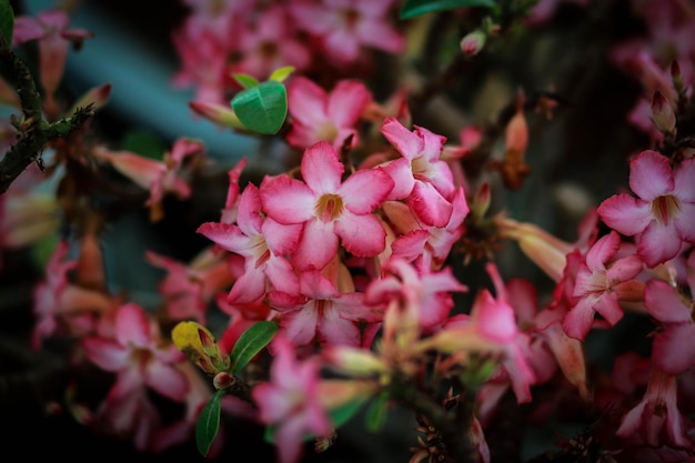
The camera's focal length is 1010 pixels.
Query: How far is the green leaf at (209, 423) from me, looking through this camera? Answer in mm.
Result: ~412 mm
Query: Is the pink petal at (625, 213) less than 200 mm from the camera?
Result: nope
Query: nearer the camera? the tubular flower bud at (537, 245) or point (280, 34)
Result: the tubular flower bud at (537, 245)
